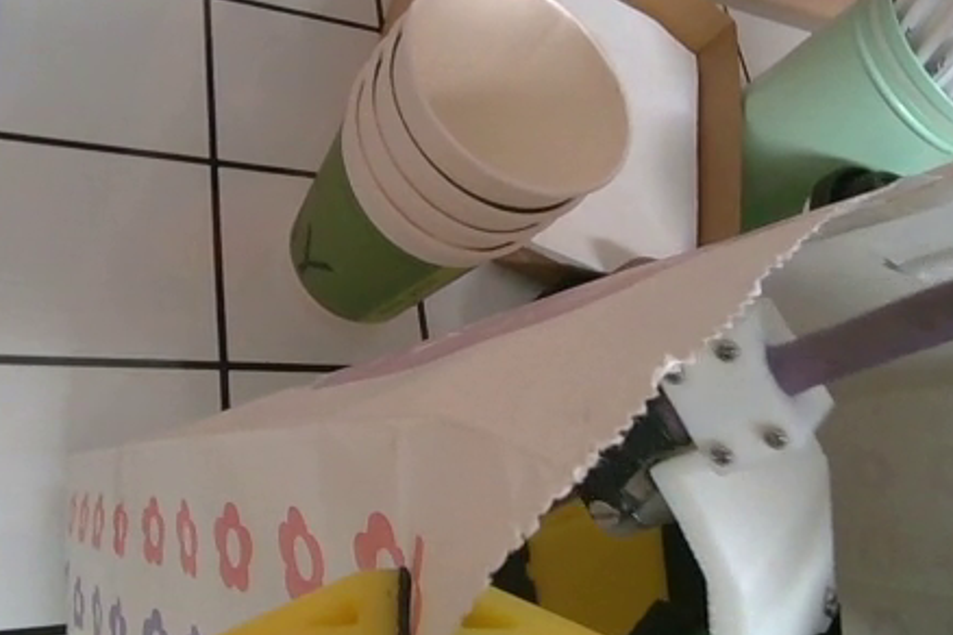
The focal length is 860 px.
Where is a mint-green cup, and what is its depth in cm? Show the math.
Position in the image: (849, 101)
Edges: (743, 202), (926, 72)
Size in pixels = sqrt((926 - 743)^2 + (202 - 72)^2) = 224 px
Actual size: about 11.5 cm
Depth = focal length * actual size / size in pixels = 860 * 11.5 / 224 = 44.2 cm
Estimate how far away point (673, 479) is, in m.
0.140
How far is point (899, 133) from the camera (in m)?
0.435
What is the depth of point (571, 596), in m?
0.244
